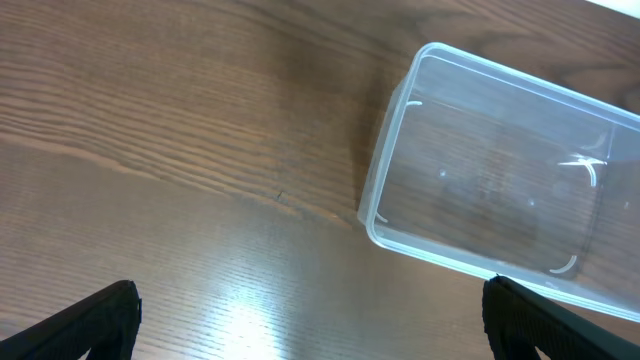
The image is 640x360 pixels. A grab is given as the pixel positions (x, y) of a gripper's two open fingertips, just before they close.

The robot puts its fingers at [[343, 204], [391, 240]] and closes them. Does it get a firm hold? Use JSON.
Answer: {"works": false, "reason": "off_balance"}

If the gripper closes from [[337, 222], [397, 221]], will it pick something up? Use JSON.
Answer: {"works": false, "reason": "off_balance"}

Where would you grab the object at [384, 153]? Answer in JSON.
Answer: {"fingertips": [[371, 117], [416, 136]]}

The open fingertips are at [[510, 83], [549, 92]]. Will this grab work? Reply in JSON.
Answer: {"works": false, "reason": "too_narrow"}

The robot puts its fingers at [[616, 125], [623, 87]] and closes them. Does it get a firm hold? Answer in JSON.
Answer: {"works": false, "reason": "slips"}

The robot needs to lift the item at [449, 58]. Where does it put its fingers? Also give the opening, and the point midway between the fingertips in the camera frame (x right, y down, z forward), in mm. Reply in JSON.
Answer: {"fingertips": [[519, 99], [524, 71]], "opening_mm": 35, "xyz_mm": [241, -116, 390]}

